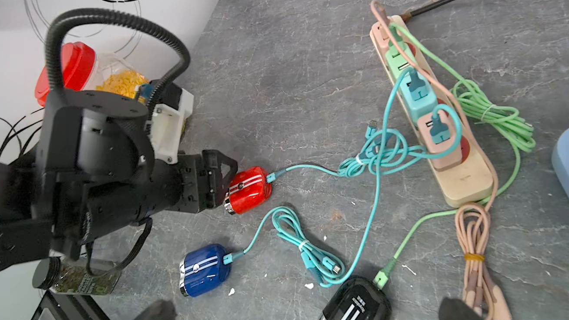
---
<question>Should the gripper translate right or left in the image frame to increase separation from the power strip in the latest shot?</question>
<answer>left</answer>
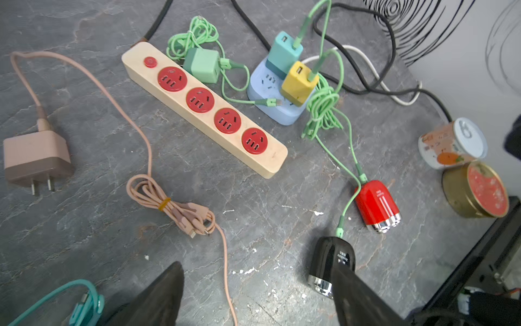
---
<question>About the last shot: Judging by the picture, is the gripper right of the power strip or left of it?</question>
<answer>right</answer>
